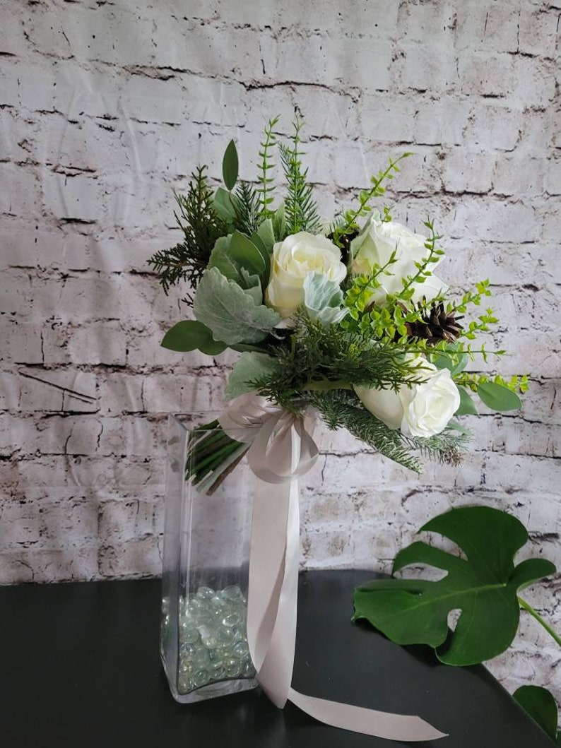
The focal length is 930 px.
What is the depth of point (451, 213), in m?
1.117
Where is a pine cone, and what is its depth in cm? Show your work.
Pixel: (434, 325)
Edges: (405, 324), (461, 325)
Apparent size = √((461 − 405)² + (325 − 324)²) = 56 px
Physical size ≈ 4.7 cm
Distance = focal length × physical size / apparent size = 930 × 4.7 / 56 = 78.1 cm
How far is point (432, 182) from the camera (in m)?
1.109
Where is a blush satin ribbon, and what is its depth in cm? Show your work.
Pixel: (279, 566)
Edges: (243, 395), (333, 725)
Apparent size = √((333 − 243)² + (725 − 395)²) = 342 px
Physical size ≈ 31.5 cm
Distance = focal length × physical size / apparent size = 930 × 31.5 / 342 = 85.7 cm
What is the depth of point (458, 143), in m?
1.106
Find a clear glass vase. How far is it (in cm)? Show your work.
Pixel: (205, 571)
Edges: (201, 414), (207, 697)
Apparent size = √((207 − 201)² + (697 − 414)²) = 283 px
Physical size ≈ 26.7 cm
Distance = focal length × physical size / apparent size = 930 × 26.7 / 283 = 87.7 cm
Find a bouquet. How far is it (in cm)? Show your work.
Pixel: (326, 315)
Edges: (176, 198), (517, 407)
Apparent size = √((517 − 176)² + (407 − 198)²) = 400 px
Physical size ≈ 34.3 cm
Distance = focal length × physical size / apparent size = 930 × 34.3 / 400 = 79.7 cm
